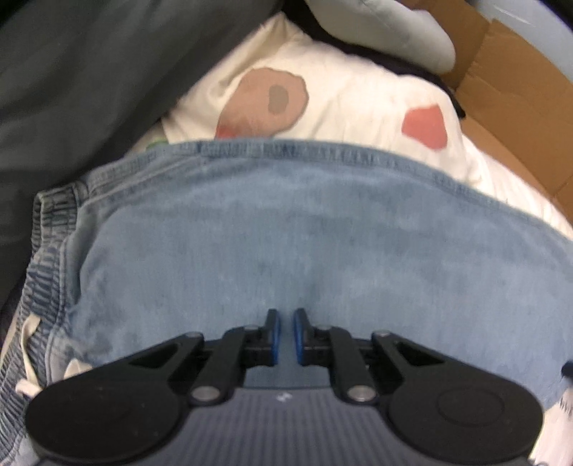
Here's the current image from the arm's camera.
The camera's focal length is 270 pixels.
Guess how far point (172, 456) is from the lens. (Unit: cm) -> 3.7 cm
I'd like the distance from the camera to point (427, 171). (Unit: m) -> 0.204 m
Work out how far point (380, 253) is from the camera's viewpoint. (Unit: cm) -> 17.8 cm
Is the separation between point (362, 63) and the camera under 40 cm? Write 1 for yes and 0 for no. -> 1
